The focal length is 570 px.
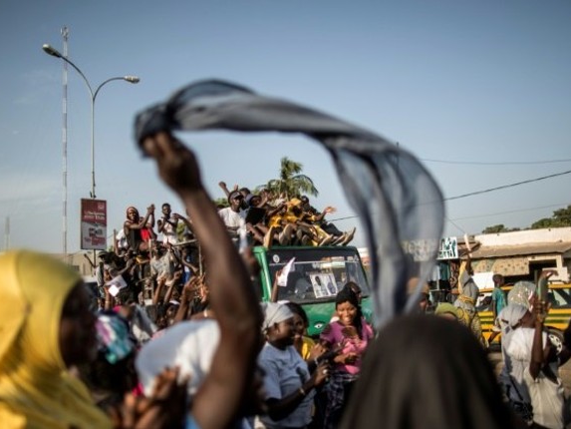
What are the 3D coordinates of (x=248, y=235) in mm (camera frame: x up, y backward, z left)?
(-371, -9916, 641)

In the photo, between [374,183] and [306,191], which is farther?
[306,191]

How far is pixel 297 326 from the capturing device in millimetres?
4718

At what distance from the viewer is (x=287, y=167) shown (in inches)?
1352

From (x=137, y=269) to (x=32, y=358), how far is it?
33.8 ft

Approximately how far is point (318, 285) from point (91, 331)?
24.3 ft

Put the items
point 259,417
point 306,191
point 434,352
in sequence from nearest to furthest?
point 434,352 → point 259,417 → point 306,191

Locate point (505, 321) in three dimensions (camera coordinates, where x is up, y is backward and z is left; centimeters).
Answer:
(-116, -614, -239)

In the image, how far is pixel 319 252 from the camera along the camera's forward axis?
9439 millimetres

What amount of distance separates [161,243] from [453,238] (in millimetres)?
14799

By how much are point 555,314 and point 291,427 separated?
34.6ft

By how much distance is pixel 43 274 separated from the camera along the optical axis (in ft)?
5.67

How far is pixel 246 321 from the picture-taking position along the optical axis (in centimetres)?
153

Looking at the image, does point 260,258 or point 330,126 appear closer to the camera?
point 330,126

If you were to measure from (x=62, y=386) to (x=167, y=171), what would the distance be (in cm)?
85

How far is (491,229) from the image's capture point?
60.4 metres

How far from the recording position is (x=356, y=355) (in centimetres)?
440

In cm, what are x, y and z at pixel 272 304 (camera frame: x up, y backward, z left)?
(-69, -437, 10)

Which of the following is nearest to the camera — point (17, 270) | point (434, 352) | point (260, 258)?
point (434, 352)

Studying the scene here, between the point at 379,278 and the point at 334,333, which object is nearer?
the point at 379,278

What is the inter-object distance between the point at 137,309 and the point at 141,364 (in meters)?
2.19

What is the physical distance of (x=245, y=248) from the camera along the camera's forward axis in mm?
2180

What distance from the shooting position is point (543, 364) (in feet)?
15.0
